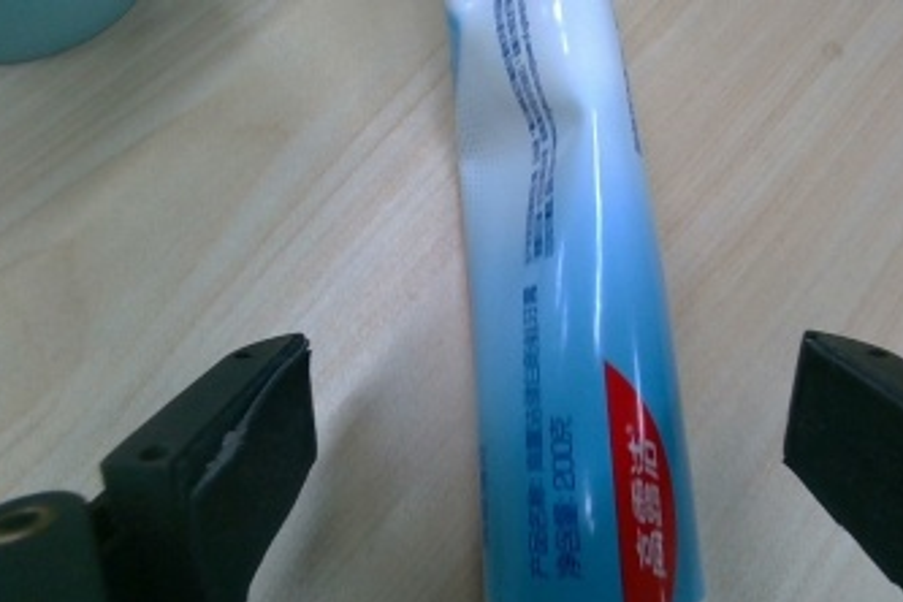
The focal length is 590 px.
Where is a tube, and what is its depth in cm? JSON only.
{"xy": [595, 584], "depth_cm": 8.7}
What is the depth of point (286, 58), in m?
0.144
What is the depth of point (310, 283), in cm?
13.1
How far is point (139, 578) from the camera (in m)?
0.063
